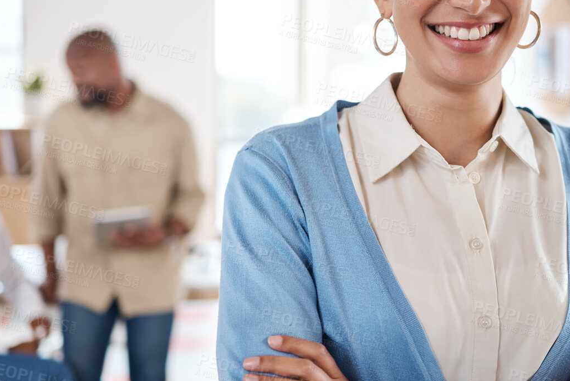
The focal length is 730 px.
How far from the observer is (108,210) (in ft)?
9.07

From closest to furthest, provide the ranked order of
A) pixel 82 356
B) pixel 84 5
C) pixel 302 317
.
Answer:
pixel 302 317 < pixel 82 356 < pixel 84 5

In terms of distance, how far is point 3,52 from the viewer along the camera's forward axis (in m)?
6.85

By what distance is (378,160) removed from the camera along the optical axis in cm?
114

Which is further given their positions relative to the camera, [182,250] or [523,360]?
[182,250]

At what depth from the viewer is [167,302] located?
2.71 m

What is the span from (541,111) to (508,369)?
11.0 ft

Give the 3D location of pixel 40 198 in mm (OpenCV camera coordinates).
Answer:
(-904, 28, 2739)

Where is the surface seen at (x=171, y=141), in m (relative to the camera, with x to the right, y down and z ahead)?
(-0.44, -0.19, 2.82)

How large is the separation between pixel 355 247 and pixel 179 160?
1857 millimetres

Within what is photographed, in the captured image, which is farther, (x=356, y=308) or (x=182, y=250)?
(x=182, y=250)

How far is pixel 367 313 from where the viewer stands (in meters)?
1.06

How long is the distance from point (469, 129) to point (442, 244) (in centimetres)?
21

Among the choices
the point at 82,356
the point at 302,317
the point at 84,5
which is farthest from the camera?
the point at 84,5

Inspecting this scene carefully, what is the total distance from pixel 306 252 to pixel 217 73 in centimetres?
580

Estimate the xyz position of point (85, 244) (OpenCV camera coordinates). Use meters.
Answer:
(-0.72, 0.19, 2.69)

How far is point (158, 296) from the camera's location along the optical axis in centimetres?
269

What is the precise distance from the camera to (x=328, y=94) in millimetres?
5967

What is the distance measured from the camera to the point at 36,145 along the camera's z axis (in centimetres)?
568

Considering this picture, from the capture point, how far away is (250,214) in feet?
3.64

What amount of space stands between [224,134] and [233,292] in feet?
19.1

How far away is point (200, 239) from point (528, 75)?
3612 millimetres
